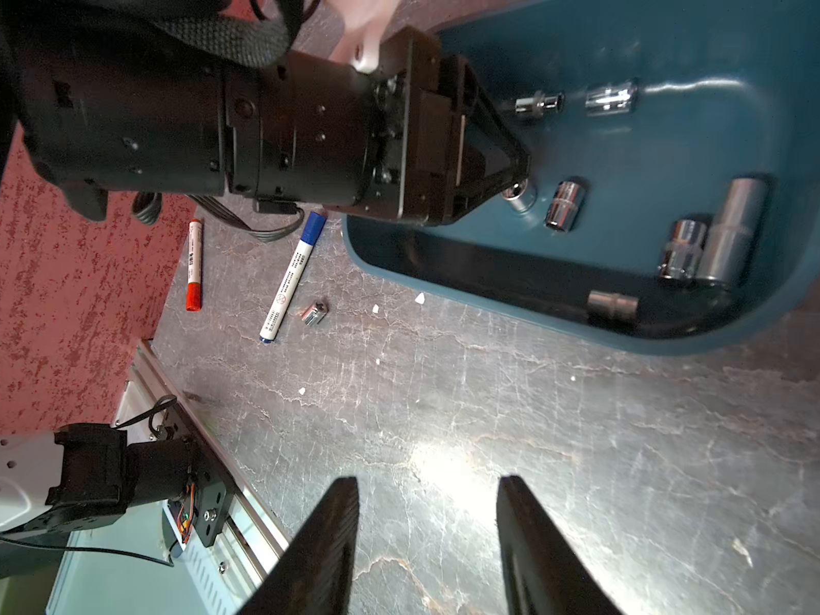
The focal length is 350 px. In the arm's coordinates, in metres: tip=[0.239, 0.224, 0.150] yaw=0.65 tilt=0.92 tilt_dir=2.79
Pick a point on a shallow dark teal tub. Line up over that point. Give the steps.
Shallow dark teal tub: at (757, 78)
Going straight down, the gripper lands at: (560, 450)
Offset right in the picture: about 0.117 m
Offset up in the picture: about 0.174 m
Picture right, in the arm's axes = (cos(yaw), sin(yaw)) = (cos(0.65), sin(0.65)) = (0.796, 0.605)
Picture up, in the arm's axes = (-sin(yaw), cos(yaw)) = (-0.605, 0.796)
Move = offset right * picture right + offset up * picture up = 0.117 * (0.796, 0.605) + 0.174 * (-0.605, 0.796) = (-0.012, 0.209) m
Target = tip + move = (0.239, 0.224) + (-0.012, 0.209) = (0.227, 0.433) m
Distance to move = sqrt((-0.012)^2 + 0.209^2) = 0.209 m
Lined up before the move (within 0.02 m)? 0.209 >= 0.02, so no
